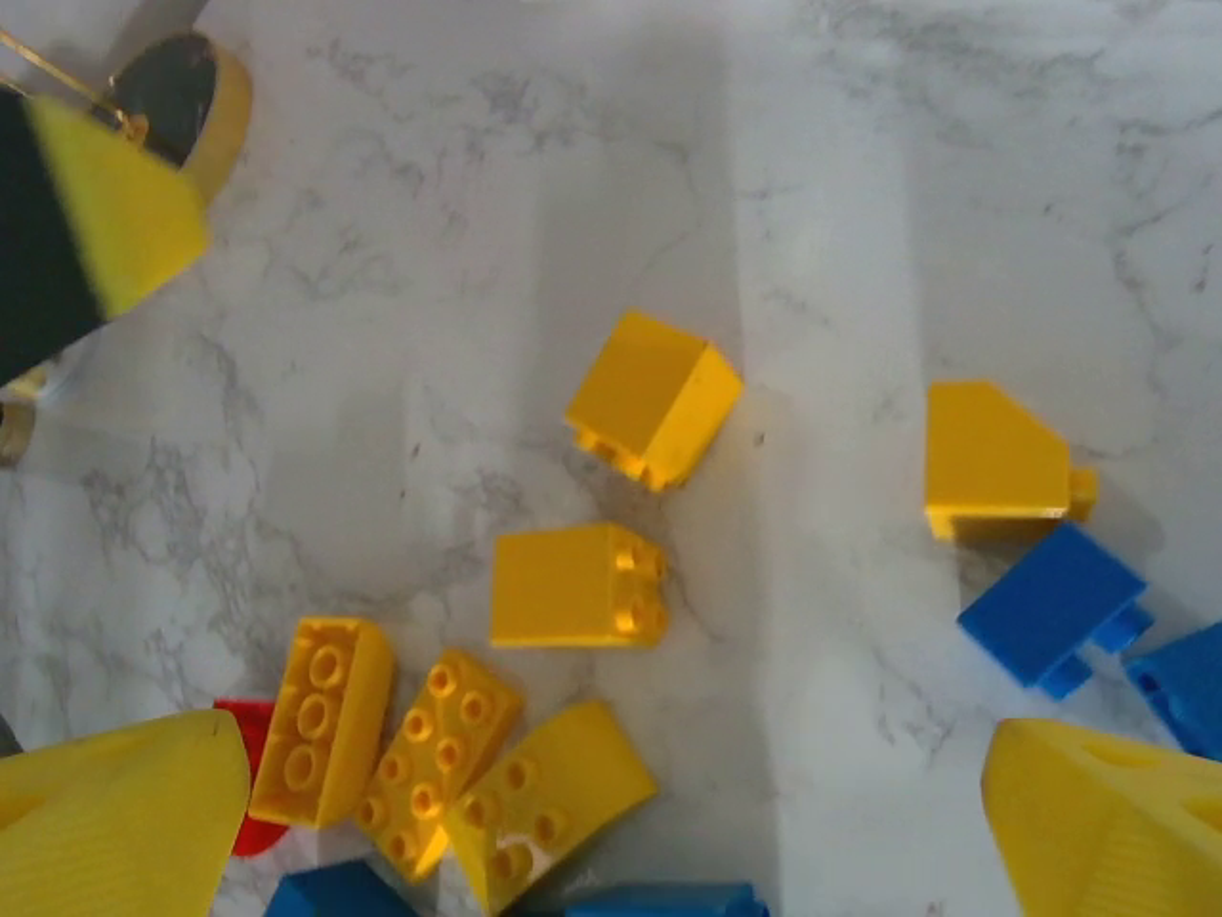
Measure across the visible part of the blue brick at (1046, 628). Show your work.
Real span ≈ 3.1 cm
Edge pixels: (1006, 666), (1118, 562)
Span in the image = √((1118 - 1006)² + (666 - 562)²) = 153 px
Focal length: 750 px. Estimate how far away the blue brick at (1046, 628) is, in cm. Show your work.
Depth = focal length · real span / span in the image = 750 · 3.1 / 153 = 15.2 cm
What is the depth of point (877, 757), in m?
0.188
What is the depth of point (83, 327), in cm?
12.3
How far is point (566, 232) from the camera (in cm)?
28.7
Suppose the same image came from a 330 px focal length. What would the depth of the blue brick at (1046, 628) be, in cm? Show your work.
Depth = focal length · real span / span in the image = 330 · 3.1 / 153 = 6.7 cm
